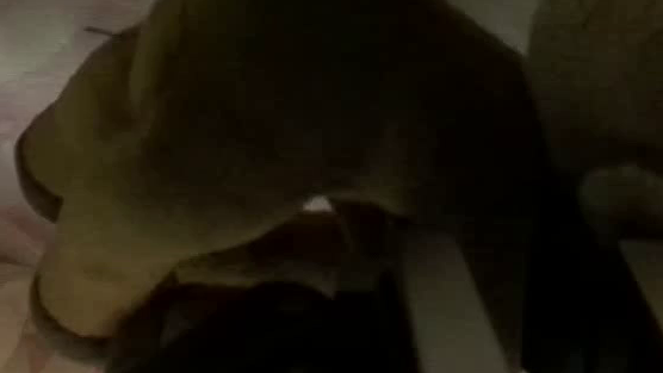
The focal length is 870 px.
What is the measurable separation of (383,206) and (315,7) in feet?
0.113

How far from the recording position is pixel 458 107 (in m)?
0.143

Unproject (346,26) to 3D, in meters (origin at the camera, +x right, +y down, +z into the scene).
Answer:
(0.002, -0.026, 0.141)

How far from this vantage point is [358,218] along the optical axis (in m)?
0.156

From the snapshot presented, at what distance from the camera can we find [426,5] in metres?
0.145

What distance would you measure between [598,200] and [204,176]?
0.059 meters

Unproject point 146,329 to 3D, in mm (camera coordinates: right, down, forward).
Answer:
(-33, 25, 156)

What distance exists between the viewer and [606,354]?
0.402 feet

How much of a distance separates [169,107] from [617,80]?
0.223 ft

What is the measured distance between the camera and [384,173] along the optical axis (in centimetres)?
14.1

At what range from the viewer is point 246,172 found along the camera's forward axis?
136 millimetres

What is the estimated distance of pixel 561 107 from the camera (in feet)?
0.445

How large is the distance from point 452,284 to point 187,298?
0.056 m

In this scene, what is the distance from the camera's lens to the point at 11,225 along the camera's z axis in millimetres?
345

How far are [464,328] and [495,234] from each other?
0.040 metres

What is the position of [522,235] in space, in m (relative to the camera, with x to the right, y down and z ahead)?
(0.031, 0.008, 0.147)

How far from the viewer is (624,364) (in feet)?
0.378

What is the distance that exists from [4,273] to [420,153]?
0.886 feet
